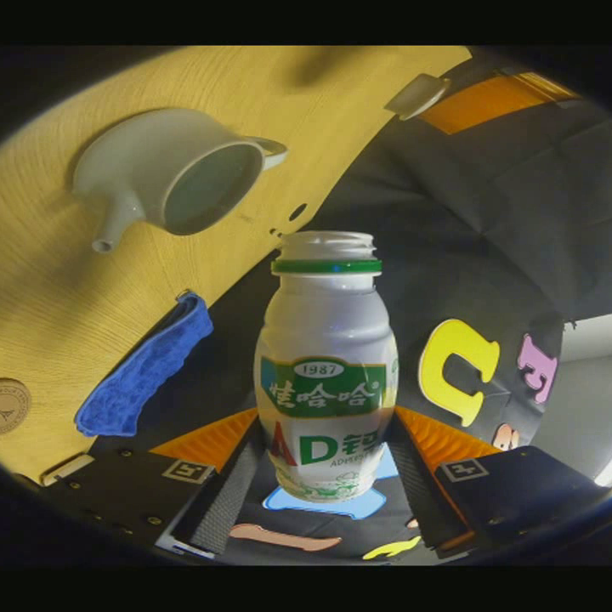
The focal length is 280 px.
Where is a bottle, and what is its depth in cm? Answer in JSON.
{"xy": [325, 349], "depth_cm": 9.5}
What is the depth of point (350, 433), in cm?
10.6
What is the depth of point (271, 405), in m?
0.108
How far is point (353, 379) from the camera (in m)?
0.098
